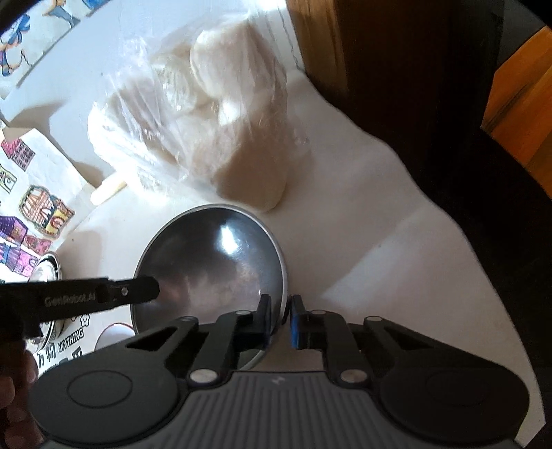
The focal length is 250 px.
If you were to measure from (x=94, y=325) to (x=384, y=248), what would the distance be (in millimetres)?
334

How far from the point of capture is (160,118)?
0.175 metres

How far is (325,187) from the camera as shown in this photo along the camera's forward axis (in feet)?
0.762

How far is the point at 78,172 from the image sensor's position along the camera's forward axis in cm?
27.9

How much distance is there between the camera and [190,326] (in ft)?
0.268

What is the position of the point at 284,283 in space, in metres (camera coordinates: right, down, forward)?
(0.003, 0.024, 0.137)

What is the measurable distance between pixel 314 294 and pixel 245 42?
0.693 ft

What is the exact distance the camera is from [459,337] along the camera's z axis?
5.82 inches

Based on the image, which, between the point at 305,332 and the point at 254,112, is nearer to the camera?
the point at 305,332

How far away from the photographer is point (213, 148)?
0.570ft

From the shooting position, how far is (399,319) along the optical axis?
168 millimetres

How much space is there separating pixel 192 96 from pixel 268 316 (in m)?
0.169

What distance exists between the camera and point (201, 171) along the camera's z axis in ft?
0.571

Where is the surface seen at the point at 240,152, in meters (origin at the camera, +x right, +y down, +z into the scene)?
(-0.029, -0.063, 0.179)

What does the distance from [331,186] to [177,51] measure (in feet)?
0.617

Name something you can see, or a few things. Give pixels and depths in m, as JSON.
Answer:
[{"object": "steel bowl", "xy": [214, 263], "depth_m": 0.175}]

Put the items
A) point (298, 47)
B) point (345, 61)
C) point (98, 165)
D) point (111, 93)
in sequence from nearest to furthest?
point (111, 93), point (345, 61), point (298, 47), point (98, 165)

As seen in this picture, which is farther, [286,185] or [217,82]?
[286,185]
